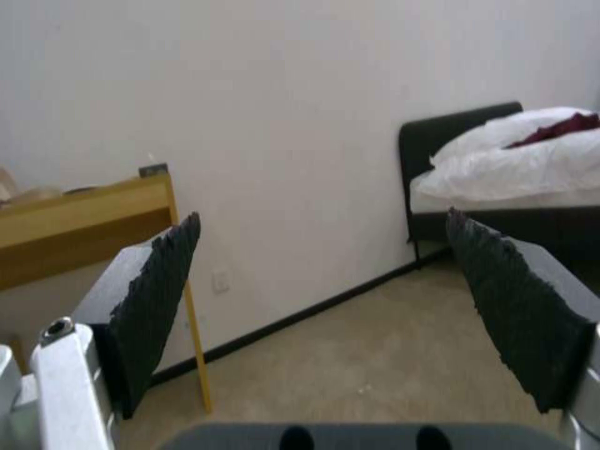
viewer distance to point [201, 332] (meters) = 1.64
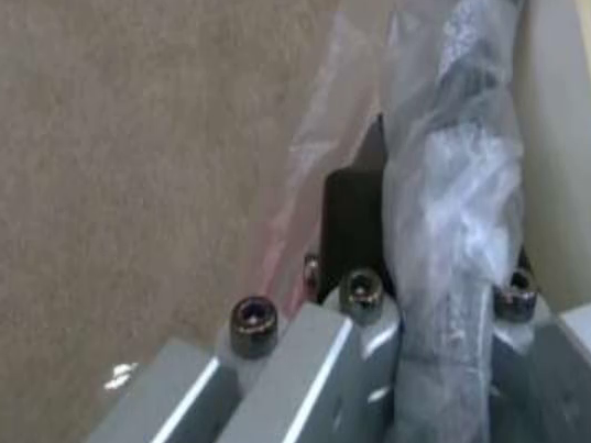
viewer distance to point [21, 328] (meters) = 0.43
